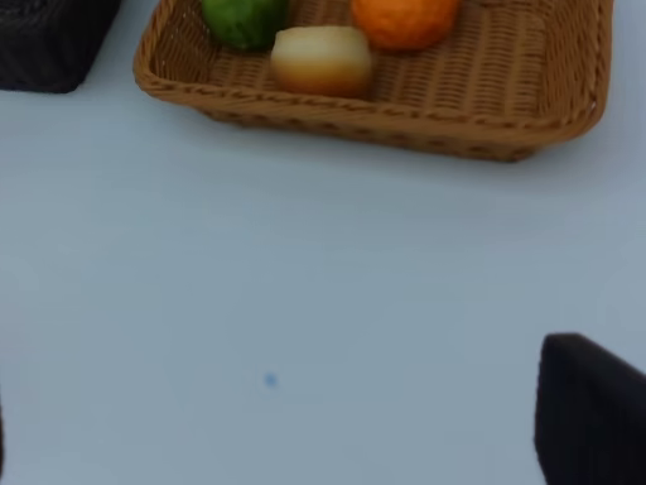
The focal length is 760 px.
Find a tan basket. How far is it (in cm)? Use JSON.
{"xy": [370, 123], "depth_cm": 45.6}
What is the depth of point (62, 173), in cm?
55.2
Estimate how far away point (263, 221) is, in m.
0.503
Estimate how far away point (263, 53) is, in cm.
56.7
